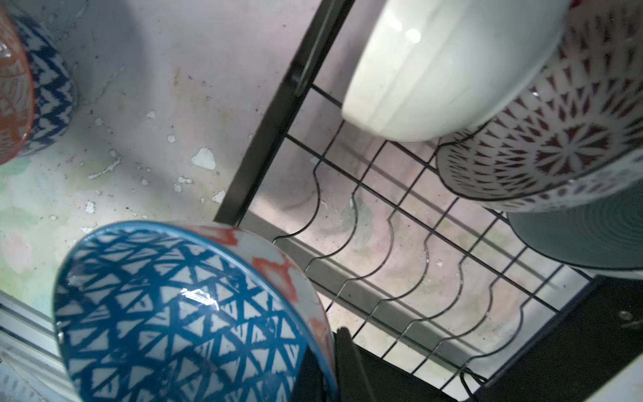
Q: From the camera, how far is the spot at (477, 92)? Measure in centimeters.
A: 8.9 centimeters
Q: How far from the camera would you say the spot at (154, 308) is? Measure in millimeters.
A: 112 millimeters
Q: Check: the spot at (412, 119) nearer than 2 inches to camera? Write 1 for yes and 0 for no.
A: 0
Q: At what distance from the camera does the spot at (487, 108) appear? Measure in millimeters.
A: 97 millimeters
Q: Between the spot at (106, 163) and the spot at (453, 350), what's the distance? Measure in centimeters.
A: 37.9 centimeters
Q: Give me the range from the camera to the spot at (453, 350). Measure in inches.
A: 9.2 inches
